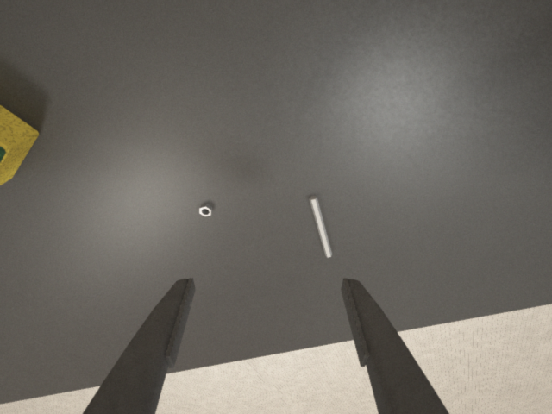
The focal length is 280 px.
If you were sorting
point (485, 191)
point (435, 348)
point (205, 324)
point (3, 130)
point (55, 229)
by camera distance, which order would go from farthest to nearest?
point (435, 348) → point (205, 324) → point (55, 229) → point (485, 191) → point (3, 130)

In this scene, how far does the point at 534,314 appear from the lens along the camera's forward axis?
4.828ft

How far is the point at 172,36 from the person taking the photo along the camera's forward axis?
0.167 metres

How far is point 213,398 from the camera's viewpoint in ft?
7.368

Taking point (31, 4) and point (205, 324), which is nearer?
point (31, 4)

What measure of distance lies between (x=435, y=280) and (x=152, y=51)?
0.330m

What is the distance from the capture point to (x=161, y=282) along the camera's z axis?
307 millimetres

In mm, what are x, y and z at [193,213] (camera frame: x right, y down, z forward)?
(-74, 6, 248)

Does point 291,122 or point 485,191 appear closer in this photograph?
point 291,122

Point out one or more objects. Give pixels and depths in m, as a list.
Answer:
- nut (204,212): 0.244 m

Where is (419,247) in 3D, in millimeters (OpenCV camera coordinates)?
(140, 40, 268)

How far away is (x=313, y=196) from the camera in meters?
0.233

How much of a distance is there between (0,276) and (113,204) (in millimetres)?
191

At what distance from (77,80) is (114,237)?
0.472 feet

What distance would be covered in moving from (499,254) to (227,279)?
0.909ft

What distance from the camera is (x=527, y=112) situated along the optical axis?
18.9cm

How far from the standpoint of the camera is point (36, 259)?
0.945 ft

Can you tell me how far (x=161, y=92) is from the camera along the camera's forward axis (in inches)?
7.33
